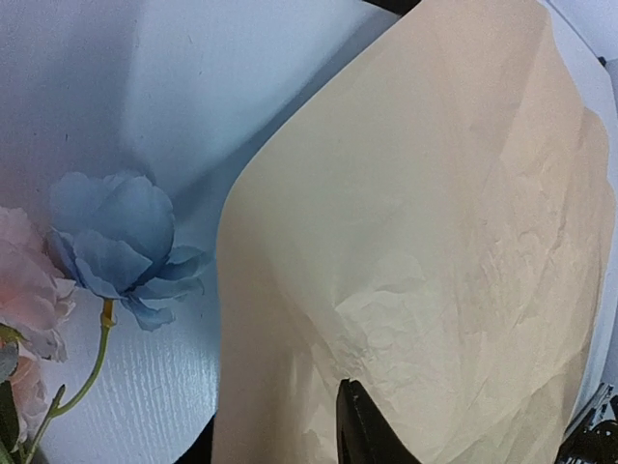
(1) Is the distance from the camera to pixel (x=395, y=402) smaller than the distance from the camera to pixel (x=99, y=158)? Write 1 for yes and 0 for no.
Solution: 0
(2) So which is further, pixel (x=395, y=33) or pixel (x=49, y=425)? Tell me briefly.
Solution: Pixel (x=395, y=33) is more distant.
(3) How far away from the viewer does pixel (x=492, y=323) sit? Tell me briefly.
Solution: About 8.0 in.
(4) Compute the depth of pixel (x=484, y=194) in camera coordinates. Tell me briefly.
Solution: Looks like 7.8 in.
